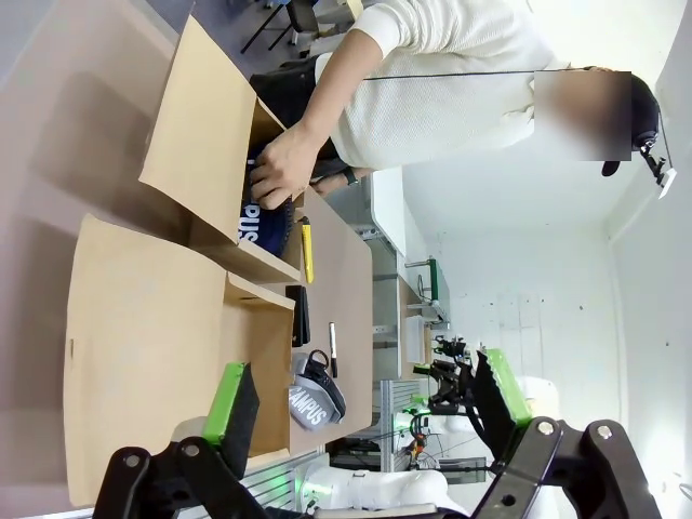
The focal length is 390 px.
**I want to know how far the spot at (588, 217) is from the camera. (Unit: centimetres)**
I'd estimate 324.8 cm.

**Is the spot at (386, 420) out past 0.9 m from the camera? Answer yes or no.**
Yes

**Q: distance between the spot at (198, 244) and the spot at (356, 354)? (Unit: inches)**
It comes to 28.4 in.

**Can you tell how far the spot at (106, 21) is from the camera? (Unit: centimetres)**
That's 35.5 cm.

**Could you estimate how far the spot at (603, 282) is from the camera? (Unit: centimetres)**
It's 312.7 cm away.

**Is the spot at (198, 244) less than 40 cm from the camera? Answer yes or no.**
No

